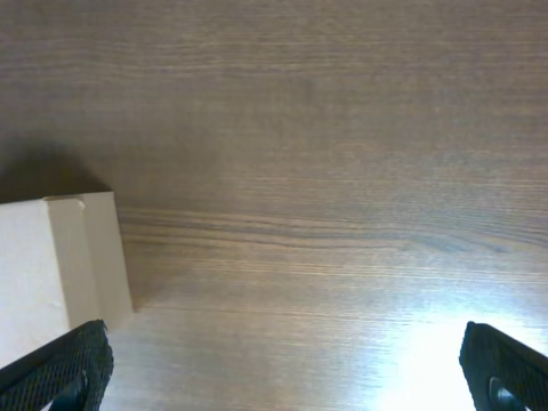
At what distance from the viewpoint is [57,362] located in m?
0.07

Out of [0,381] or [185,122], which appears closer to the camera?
[0,381]

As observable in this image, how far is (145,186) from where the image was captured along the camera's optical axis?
0.39 metres

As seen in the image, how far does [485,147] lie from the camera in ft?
1.15

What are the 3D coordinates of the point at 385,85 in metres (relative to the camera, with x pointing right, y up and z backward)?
(0.109, 0.118, -0.358)

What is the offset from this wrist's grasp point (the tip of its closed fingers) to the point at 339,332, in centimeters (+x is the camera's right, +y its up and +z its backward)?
(6.5, -9.7, -28.6)

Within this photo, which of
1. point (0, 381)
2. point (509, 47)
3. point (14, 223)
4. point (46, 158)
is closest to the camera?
point (0, 381)

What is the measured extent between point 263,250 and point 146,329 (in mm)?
154

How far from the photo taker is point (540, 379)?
0.07m

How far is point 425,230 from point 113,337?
349 millimetres

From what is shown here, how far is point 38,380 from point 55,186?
386mm

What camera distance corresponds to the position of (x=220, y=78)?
37.5cm

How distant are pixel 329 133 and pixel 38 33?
32.0cm

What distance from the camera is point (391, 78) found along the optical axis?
0.36 meters

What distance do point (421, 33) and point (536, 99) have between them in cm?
12.7

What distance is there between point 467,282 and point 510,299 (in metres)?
0.05

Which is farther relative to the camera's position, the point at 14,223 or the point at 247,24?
the point at 247,24

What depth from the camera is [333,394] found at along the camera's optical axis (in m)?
0.39

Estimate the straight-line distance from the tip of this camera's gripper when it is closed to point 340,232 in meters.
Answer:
0.29

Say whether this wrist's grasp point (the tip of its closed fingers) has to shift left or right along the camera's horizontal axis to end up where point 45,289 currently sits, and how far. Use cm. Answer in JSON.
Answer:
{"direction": "left", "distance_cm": 18.7}

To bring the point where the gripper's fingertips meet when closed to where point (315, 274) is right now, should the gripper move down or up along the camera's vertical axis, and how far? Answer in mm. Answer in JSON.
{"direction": "down", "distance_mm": 36}

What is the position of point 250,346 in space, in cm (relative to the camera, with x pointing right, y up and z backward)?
(-2.4, -14.9, -39.2)

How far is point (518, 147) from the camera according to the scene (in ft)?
1.14

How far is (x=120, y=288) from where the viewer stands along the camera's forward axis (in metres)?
0.39

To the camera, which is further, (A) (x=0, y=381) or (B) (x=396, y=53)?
(B) (x=396, y=53)

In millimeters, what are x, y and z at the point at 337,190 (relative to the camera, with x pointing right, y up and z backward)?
(64, 16, -370)

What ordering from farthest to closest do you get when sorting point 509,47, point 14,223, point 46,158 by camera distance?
point 46,158 > point 509,47 > point 14,223
